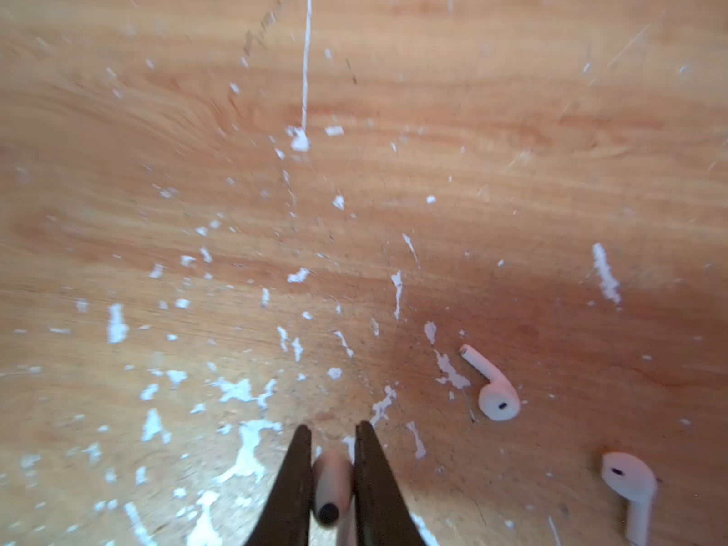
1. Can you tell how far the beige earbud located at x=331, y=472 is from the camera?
8 centimeters.
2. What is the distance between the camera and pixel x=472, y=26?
20 centimeters.
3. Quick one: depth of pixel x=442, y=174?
18 centimeters.
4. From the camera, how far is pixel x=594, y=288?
16 centimeters.
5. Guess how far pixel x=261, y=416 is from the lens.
15 centimeters.
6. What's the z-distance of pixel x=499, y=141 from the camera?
18 centimeters.
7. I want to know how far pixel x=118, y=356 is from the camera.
15 centimeters.
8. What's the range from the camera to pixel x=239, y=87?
19 centimeters.
